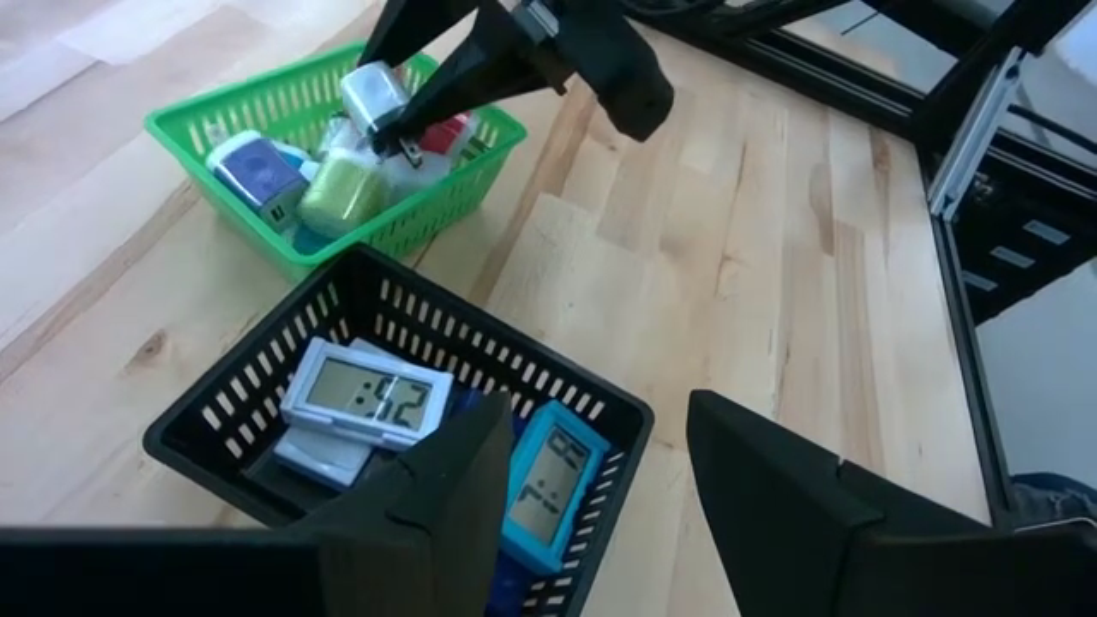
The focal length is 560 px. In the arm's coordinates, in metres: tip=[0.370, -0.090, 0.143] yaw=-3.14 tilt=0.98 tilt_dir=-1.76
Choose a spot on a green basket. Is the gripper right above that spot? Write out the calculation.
Green basket: pixel (283, 103)
Going straight down, the gripper lands at: (475, 563)
Offset right in the picture ≈ -0.130 m
Offset up in the picture ≈ 0.216 m
Picture right, in the arm's axes = (cos(yaw), sin(yaw)) = (cos(-3.14), sin(-3.14)) = (-1.000, -0.002)
Picture up, in the arm's axes = (-sin(yaw), cos(yaw)) = (0.002, -1.000)
Move = offset right · picture right + offset up · picture up = -0.130 · (-1.000, -0.002) + 0.216 · (0.002, -1.000) = (0.130, -0.216) m
Goal = tip + move = (0.370, -0.090) + (0.130, -0.216) = (0.500, -0.306) m
Distance to move = √(0.130² + (-0.216)²) = 0.252 m
Lined up (within 0.02 m)? 0.252 ≥ 0.02, so no
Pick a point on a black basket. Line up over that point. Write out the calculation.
Black basket: pixel (364, 299)
Going straight down, the gripper lands at: (475, 563)
Offset right in the picture ≈ -0.066 m
Offset up in the picture ≈ 0.106 m
Picture right, in the arm's axes = (cos(yaw), sin(yaw)) = (cos(-3.14), sin(-3.14)) = (-1.000, -0.002)
Picture up, in the arm's axes = (-sin(yaw), cos(yaw)) = (0.002, -1.000)
Move = offset right · picture right + offset up · picture up = -0.066 · (-1.000, -0.002) + 0.106 · (0.002, -1.000) = (0.066, -0.106) m
Goal = tip + move = (0.370, -0.090) + (0.066, -0.106) = (0.436, -0.196) m
Distance to move = √(0.066² + (-0.106)²) = 0.125 m
Lined up before moving (within 0.02 m)? 0.125 ≥ 0.02, so no
